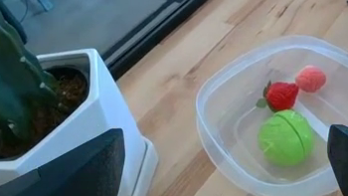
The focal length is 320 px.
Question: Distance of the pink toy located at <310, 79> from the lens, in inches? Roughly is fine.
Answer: approx. 14 inches

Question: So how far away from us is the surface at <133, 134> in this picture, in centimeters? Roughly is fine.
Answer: approx. 33 centimeters

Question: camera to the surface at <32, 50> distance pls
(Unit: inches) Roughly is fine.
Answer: approx. 107 inches

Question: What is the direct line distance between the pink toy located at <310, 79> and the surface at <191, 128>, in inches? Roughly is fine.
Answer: approx. 6 inches

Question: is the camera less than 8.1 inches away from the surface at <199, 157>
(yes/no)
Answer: no

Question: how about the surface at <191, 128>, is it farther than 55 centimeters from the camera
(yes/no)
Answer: no

